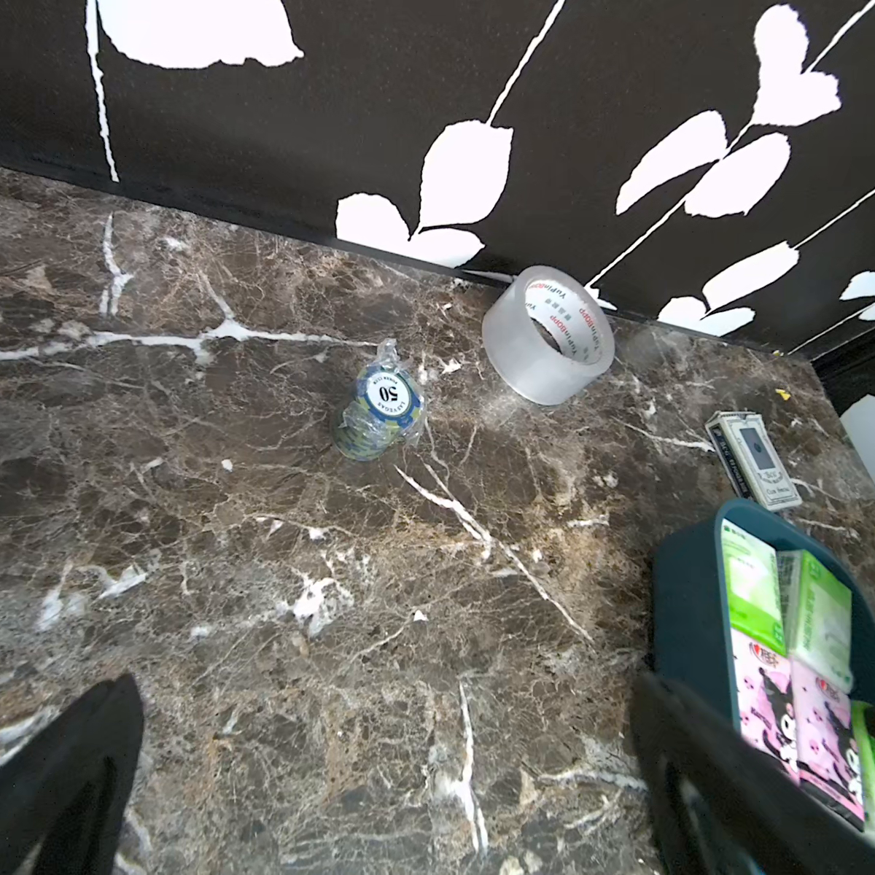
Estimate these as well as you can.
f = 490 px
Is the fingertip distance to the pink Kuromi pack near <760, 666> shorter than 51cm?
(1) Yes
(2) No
(1)
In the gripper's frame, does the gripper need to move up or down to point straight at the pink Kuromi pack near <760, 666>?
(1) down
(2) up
(1)
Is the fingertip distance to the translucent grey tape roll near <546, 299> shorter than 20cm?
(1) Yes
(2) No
(2)
